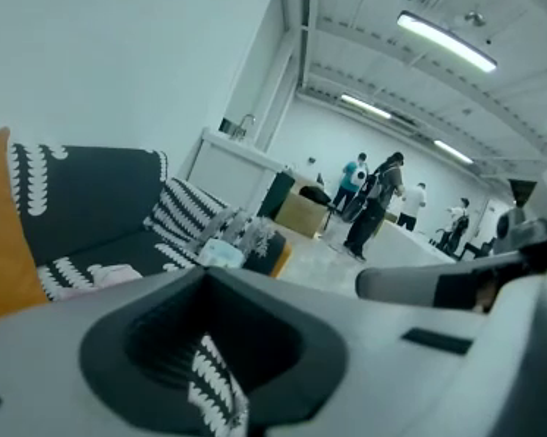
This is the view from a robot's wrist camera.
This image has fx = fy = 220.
Query: What's the camera's distance to the cloth @ (119, 274)? Give it in centimeters. No need to be exact.
Result: 38cm
Query: What is the distance between the camera and the surface at (56, 228)? Give it in centimeters. No need to be exact.
Result: 37cm
Query: whether the surface at (201, 148) is farther from the viewer than the surface at (245, 216)
Result: yep
Query: How far is the surface at (210, 8) from me, looking through this camera? Give it in centimeters. No need to be exact.
Result: 60cm
